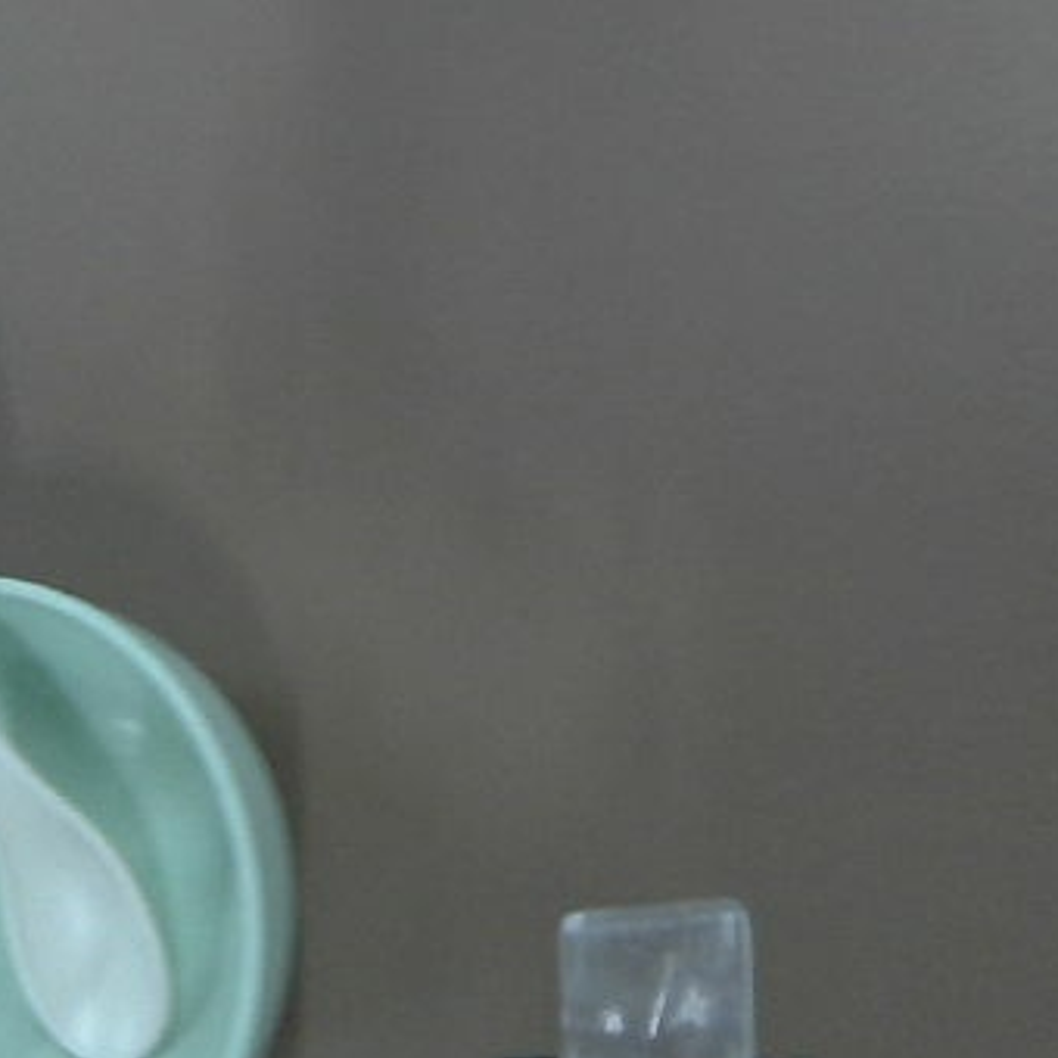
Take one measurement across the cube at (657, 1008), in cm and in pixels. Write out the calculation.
Actual size ≈ 1.9 cm
Endpoints: (561, 1008), (754, 1008)
Size in the image = 754 - 561 = 193 px
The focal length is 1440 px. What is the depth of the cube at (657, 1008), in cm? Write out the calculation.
Distance = focal length × actual size / size in the image = 1440 × 1.9 / 193 = 14.2 cm
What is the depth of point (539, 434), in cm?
32.3
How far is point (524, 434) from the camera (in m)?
0.32
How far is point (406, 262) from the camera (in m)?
0.34
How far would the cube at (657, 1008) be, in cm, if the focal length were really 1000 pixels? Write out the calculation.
Distance = focal length × actual size / size in the image = 1000 × 1.9 / 193 = 9.8 cm
